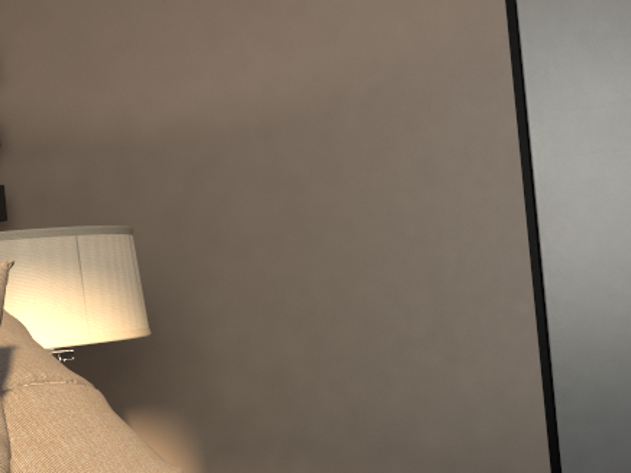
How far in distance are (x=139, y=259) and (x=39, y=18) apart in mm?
739

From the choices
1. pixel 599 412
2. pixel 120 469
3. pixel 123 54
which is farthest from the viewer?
pixel 123 54

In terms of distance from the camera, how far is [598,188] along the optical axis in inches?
136

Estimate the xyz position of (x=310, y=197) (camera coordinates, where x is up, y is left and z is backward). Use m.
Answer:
(0.11, 0.01, -3.56)

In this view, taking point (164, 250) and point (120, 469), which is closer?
point (120, 469)

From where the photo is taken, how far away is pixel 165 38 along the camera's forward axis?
3.65 metres

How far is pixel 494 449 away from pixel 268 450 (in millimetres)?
628

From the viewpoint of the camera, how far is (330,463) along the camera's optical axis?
11.6 ft

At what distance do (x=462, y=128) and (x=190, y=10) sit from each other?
83 centimetres

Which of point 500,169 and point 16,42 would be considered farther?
point 16,42

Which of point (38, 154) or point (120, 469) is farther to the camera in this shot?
point (38, 154)

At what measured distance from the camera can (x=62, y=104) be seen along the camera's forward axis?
3701 millimetres

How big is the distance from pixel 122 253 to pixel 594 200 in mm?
1432

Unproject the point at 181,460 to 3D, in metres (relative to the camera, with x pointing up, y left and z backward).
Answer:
(-0.63, 0.37, -3.62)

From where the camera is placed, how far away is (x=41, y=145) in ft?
12.2

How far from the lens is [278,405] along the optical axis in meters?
3.57

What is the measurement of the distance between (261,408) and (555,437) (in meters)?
0.82

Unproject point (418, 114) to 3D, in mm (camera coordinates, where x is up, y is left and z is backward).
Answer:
(335, -286, -3503)

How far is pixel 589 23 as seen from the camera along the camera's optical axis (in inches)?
137

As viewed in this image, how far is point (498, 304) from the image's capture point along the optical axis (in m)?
3.45

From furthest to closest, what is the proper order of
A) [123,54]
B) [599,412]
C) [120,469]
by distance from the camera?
[123,54] > [599,412] > [120,469]

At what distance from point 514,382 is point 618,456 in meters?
0.36

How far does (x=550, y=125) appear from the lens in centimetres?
349
